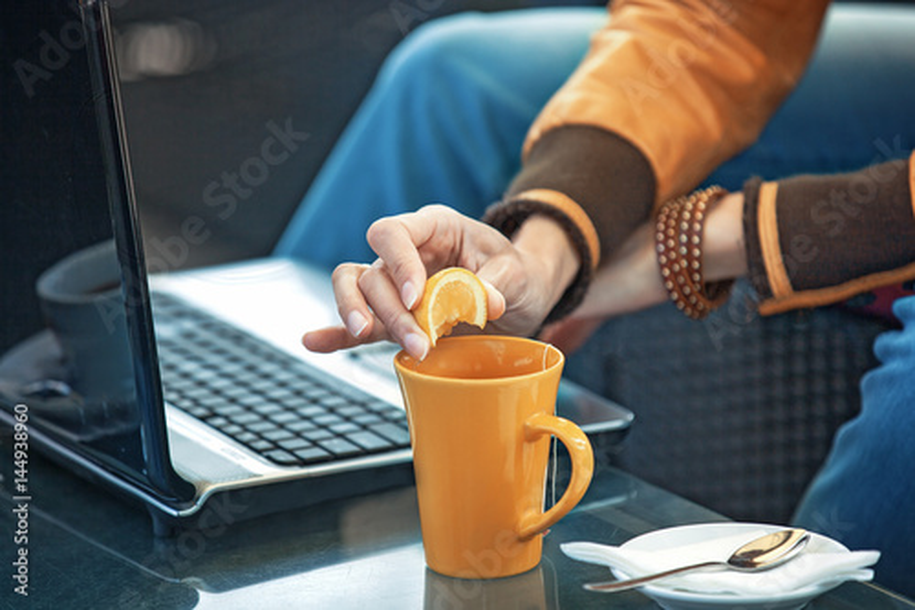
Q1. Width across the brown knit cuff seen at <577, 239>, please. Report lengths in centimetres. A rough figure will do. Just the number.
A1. 7

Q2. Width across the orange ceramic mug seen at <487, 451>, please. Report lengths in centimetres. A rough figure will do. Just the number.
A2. 8

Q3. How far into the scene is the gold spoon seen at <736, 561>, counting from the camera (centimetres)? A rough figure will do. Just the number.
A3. 77

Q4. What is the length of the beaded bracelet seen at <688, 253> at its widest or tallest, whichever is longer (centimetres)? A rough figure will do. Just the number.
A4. 8

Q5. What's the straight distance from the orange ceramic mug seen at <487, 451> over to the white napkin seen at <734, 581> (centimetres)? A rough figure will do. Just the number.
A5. 12

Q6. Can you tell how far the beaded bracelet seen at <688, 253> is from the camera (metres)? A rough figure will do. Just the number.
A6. 1.04

